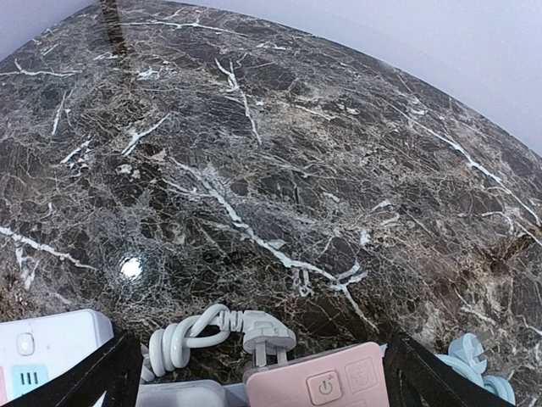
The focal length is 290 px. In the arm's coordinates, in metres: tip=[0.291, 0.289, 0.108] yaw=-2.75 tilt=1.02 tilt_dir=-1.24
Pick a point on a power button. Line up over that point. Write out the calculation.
Power button: pixel (324, 386)
Going straight down, the gripper lands at: (253, 359)
Error right in the picture ≈ 0.024 m
Error up in the picture ≈ -0.014 m
Picture right, in the arm's axes = (cos(yaw), sin(yaw)) = (cos(-2.75), sin(-2.75)) = (-0.924, -0.382)
Picture up, in the arm's axes = (-sin(yaw), cos(yaw)) = (0.382, -0.924)
Move = error right × picture right + error up × picture up = 0.024 × (-0.924, -0.382) + (-0.014) × (0.382, -0.924) = (-0.028, 0.004) m
Target = tip + move = (0.291, 0.289) + (-0.028, 0.004) = (0.263, 0.293) m
Length of the move = √((-0.028)² + 0.004²) = 0.028 m
Lined up already (within 0.02 m)? 0.028 ≥ 0.02, so no
